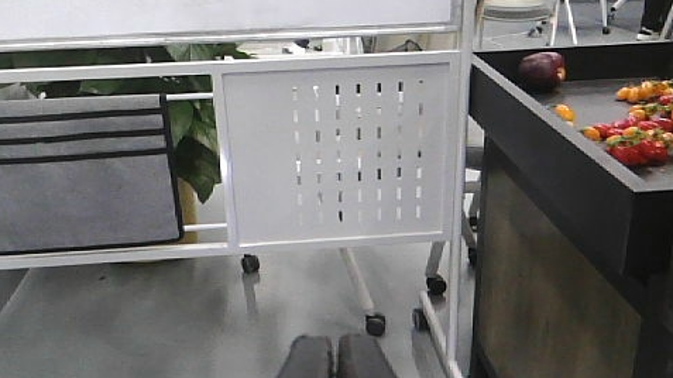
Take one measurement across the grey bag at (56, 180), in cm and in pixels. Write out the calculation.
Actual size ≈ 29.7 cm
Endpoints: (52, 99), (61, 250)
Size in pixels = sqrt((61 - 52)^2 + (250 - 99)^2) = 151 px
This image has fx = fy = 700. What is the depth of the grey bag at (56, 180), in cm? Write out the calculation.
Distance = focal length * actual size / size in pixels = 700 * 29.7 / 151 = 137.7 cm
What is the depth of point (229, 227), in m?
1.396
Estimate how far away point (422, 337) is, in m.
1.811
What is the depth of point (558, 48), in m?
1.406
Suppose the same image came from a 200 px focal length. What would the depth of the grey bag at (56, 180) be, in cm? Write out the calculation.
Distance = focal length * actual size / size in pixels = 200 * 29.7 / 151 = 39.3 cm
